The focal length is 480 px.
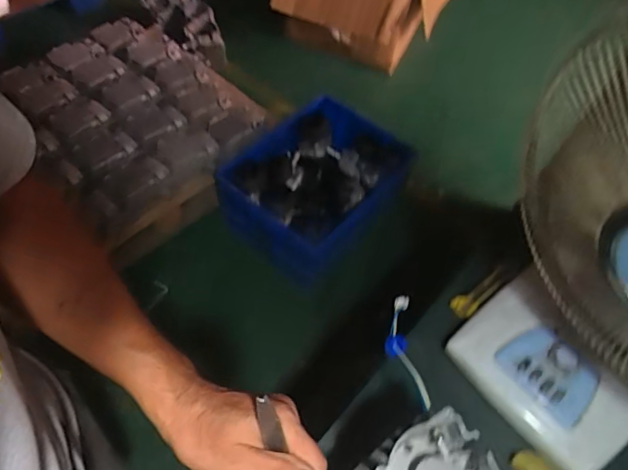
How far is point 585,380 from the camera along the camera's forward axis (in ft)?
2.252

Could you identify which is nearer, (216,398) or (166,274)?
(216,398)

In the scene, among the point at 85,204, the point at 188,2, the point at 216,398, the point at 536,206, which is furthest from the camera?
the point at 188,2

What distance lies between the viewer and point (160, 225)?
152.8cm

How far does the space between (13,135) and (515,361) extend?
26.34 inches

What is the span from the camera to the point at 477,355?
0.714 meters

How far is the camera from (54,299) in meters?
0.350

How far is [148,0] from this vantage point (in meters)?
2.150

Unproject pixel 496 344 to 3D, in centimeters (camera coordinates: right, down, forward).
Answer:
(26.0, 15.7, 71.3)

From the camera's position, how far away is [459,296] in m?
0.803

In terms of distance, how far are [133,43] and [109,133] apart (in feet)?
1.653

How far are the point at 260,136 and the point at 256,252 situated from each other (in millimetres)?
402

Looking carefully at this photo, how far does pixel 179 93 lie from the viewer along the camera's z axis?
1745mm

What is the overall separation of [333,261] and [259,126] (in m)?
0.577

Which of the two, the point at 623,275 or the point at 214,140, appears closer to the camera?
the point at 623,275

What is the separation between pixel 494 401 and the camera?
69.8 cm

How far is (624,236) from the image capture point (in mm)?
424

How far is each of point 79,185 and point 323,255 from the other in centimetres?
78.7

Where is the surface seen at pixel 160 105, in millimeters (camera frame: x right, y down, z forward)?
(-552, -466, 1698)

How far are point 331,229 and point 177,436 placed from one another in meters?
1.163

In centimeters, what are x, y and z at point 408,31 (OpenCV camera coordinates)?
(40.8, -88.6, 212.7)

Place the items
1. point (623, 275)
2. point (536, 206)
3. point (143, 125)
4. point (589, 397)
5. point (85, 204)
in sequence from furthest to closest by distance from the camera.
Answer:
point (143, 125) → point (85, 204) → point (589, 397) → point (536, 206) → point (623, 275)

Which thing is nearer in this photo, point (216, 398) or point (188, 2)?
point (216, 398)
